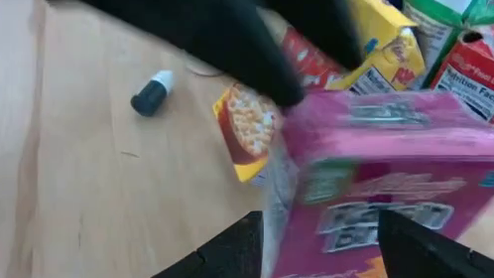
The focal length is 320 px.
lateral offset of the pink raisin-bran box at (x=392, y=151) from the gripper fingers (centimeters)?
1.9 centimeters right
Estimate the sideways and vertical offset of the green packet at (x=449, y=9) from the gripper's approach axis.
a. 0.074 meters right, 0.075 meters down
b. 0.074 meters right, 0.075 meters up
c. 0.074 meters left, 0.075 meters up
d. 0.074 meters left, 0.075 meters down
b.
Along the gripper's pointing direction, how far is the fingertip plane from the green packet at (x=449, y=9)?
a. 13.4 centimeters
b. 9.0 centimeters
b.
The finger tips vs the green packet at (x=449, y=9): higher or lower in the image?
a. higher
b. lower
b.
